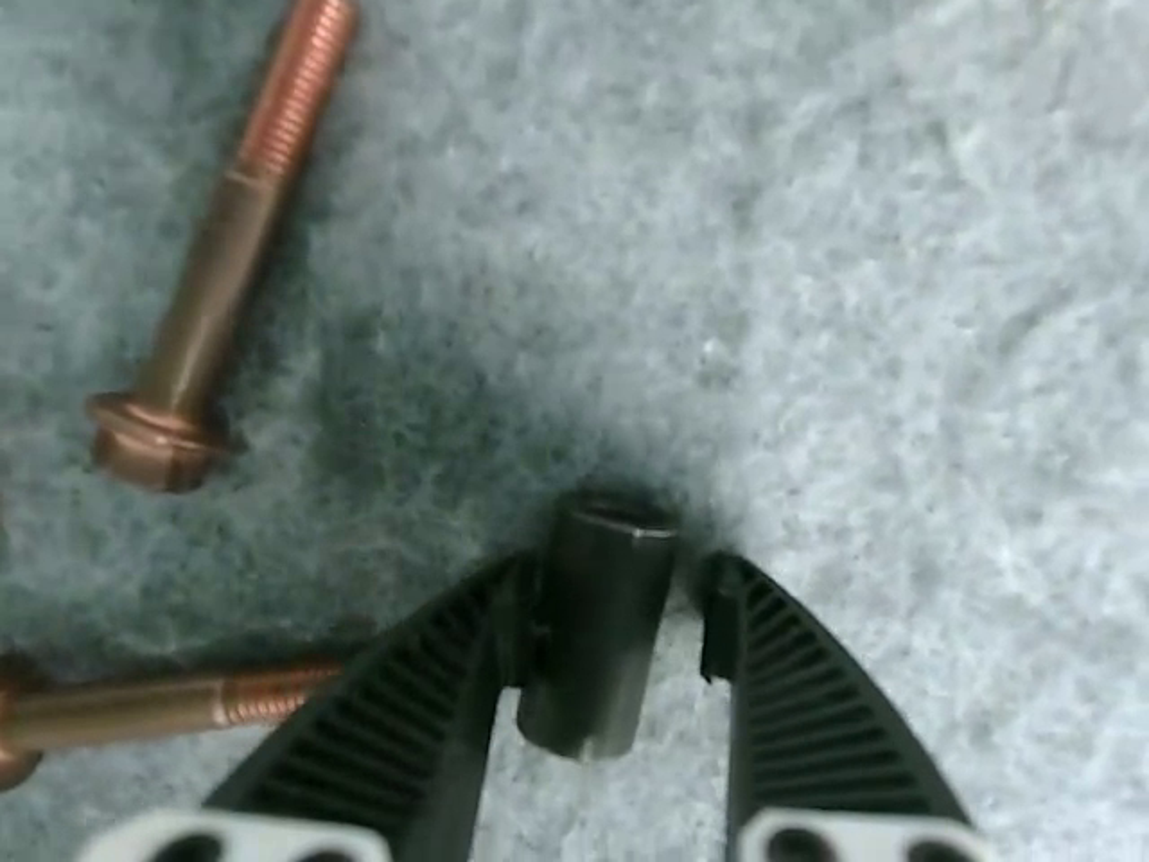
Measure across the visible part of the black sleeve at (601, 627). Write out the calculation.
Physical size: about 1.7 cm
Endpoints: (533, 614), (656, 638)
Apparent size = sqrt((656 - 533)^2 + (638 - 614)^2) = 125 px
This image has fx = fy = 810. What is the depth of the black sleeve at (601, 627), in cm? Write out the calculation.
Depth = focal length * physical size / apparent size = 810 * 1.7 / 125 = 11.0 cm
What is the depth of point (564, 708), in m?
0.11
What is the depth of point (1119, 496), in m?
0.11
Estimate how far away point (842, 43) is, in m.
0.11
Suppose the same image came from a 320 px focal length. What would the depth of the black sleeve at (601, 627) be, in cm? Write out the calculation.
Depth = focal length * physical size / apparent size = 320 * 1.7 / 125 = 4.4 cm
